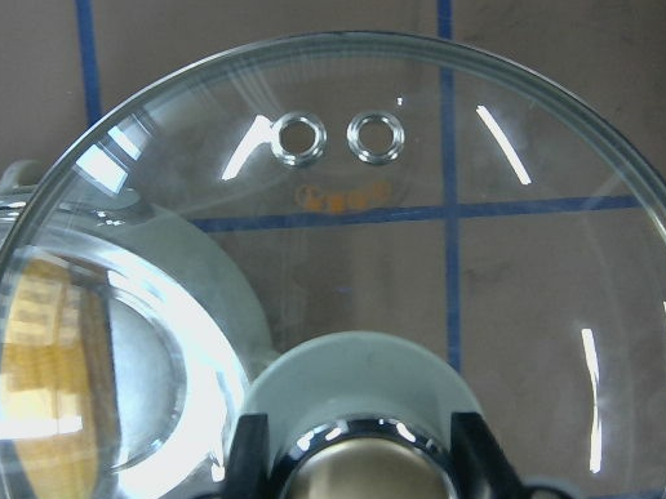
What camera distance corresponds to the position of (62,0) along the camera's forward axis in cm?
38.4

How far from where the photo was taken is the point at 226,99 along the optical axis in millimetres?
192

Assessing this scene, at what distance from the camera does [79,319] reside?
211mm

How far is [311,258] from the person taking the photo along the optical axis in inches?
16.09

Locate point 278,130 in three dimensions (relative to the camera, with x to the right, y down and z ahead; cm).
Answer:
(-2.1, -4.5, 22.2)

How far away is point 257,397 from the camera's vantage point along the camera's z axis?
0.149 m

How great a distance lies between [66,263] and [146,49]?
248 millimetres

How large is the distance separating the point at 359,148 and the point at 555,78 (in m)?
0.227

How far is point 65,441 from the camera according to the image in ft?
0.676

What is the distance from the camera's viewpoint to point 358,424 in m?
0.135

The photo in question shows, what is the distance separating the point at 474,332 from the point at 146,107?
328 mm

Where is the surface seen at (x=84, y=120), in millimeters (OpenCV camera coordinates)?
(-170, -88, 399)

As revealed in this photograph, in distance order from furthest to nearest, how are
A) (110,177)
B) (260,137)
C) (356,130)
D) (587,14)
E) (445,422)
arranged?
(587,14) > (356,130) > (260,137) > (110,177) > (445,422)

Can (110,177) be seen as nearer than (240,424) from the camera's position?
No

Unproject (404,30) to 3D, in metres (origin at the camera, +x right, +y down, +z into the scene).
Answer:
(0.049, -0.151, 0.406)

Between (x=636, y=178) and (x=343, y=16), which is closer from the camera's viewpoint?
(x=636, y=178)

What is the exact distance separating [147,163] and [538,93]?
0.128 meters

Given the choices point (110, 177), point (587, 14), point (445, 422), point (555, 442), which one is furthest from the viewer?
point (555, 442)

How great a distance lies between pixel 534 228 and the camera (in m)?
0.419

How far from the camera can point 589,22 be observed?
416mm

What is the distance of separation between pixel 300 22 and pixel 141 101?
9.86 inches

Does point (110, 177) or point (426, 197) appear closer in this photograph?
point (110, 177)

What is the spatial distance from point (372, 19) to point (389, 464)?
0.341m
